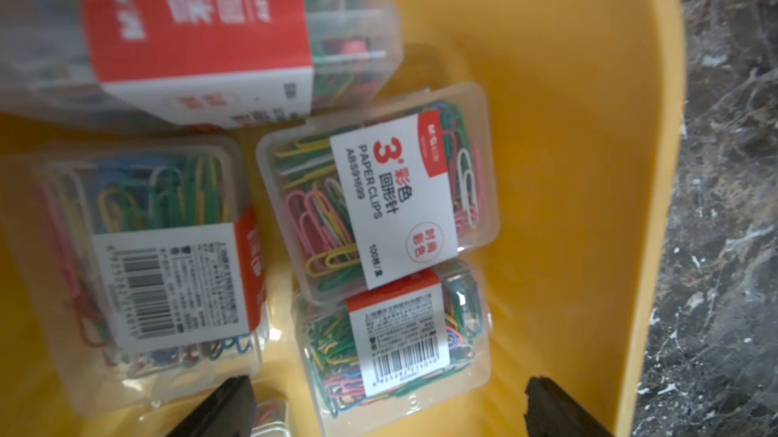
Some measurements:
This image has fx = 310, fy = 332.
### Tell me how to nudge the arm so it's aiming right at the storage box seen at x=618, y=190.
right: 2.2 inches, then up: 2.4 inches

